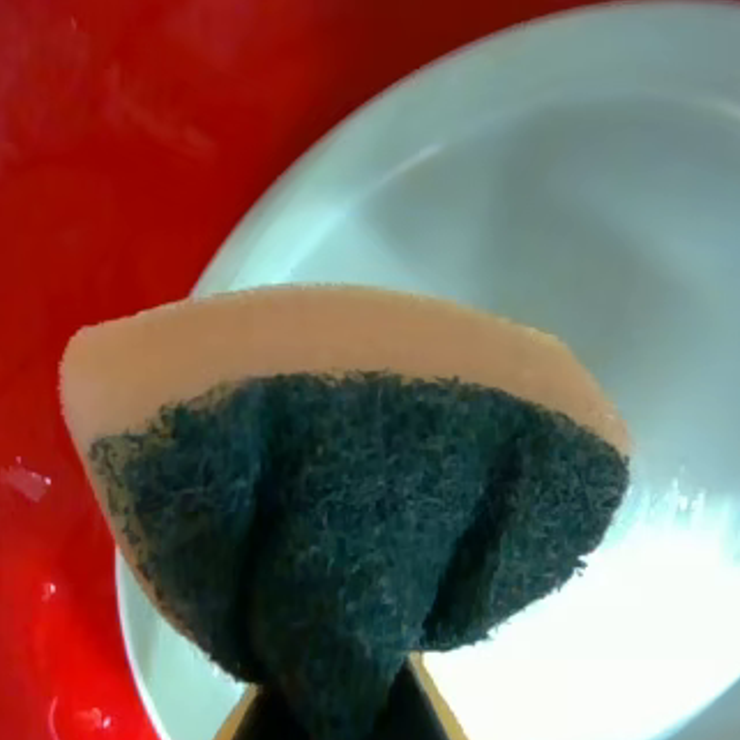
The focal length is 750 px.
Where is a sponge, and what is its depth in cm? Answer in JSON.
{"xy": [353, 443], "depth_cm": 7.4}
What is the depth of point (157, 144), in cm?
12.5
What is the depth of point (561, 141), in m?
0.136
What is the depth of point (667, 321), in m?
0.152
